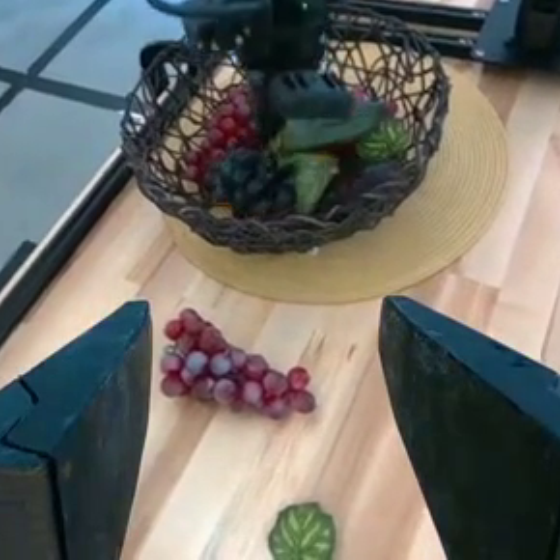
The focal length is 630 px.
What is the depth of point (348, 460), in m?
0.478
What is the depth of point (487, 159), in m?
0.630
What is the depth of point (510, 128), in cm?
65.1
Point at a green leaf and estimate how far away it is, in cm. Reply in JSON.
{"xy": [306, 532], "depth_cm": 44.1}
